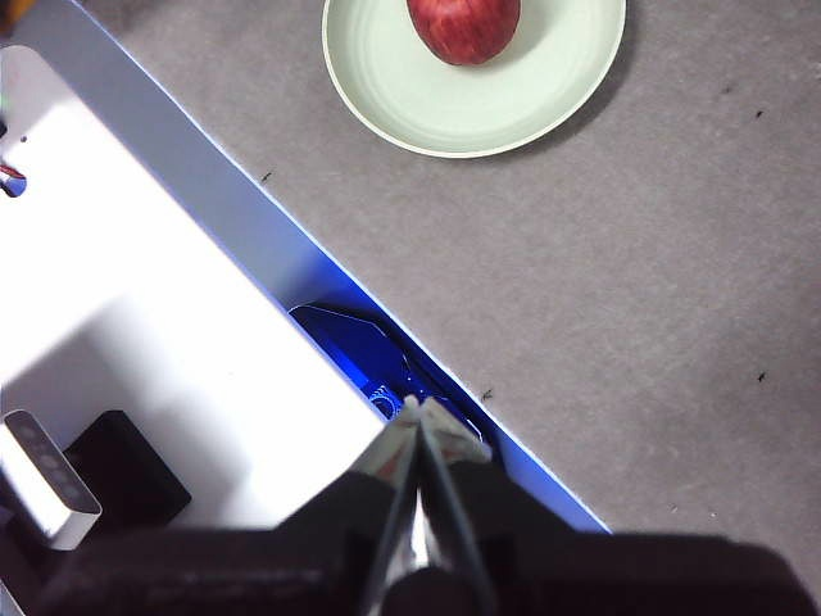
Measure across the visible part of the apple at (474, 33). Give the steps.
Real span: about 6.1 cm
Endpoints: (417, 33), (513, 33)
Apparent span = 513 - 417 = 96 px
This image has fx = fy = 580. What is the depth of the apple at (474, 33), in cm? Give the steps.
Depth = focal length * real span / apparent span = 580 * 6.1 / 96 = 36.9 cm
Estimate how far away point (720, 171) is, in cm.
36.9
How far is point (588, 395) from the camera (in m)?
0.362
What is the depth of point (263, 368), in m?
0.394
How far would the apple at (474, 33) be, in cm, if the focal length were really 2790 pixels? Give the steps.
Depth = focal length * real span / apparent span = 2790 * 6.1 / 96 = 177.3 cm
